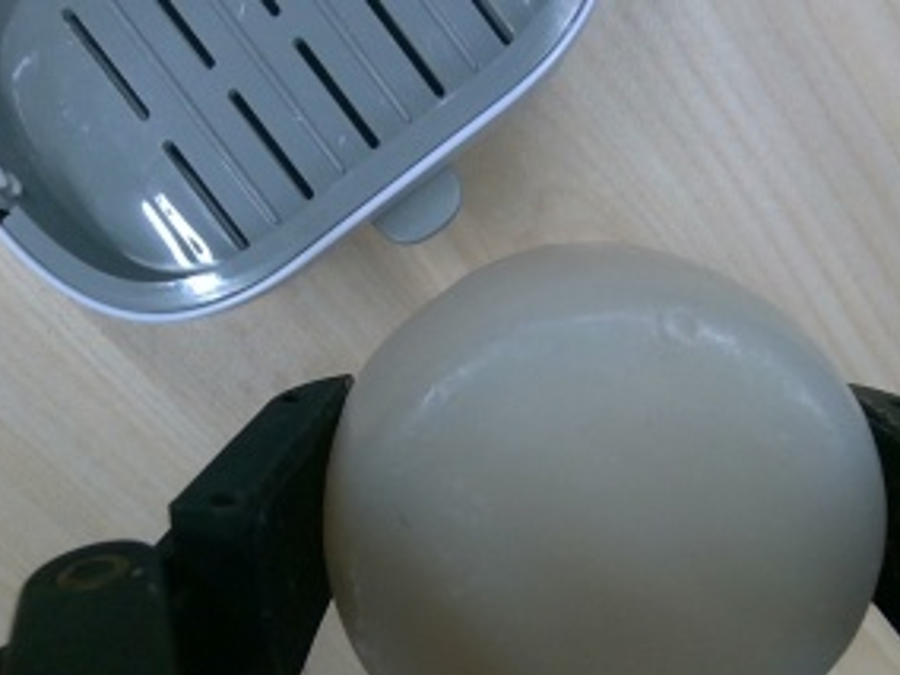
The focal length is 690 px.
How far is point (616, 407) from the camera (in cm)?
7.1
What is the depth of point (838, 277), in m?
0.201
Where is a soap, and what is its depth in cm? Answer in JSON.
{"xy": [606, 489], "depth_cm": 7.3}
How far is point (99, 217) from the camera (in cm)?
15.3
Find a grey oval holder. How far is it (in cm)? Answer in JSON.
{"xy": [188, 134], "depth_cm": 15.3}
